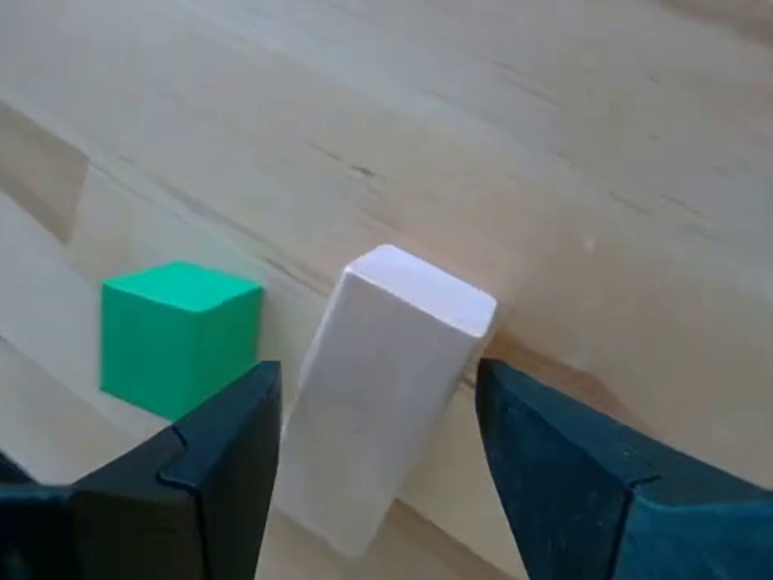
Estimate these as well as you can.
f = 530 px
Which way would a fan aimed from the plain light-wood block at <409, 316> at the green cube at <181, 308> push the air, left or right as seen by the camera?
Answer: left
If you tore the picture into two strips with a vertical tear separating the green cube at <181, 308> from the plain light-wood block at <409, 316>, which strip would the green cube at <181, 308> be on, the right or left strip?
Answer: left
